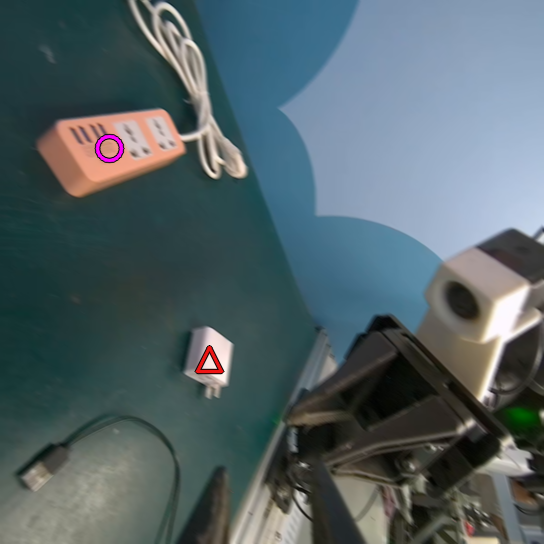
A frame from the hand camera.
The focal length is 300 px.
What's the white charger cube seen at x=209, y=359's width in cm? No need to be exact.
My estimate is 5 cm.
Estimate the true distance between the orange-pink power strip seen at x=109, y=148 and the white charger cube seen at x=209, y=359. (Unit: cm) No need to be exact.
I'd say 21 cm.
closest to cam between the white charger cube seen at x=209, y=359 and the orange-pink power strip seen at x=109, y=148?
Looks like the orange-pink power strip.
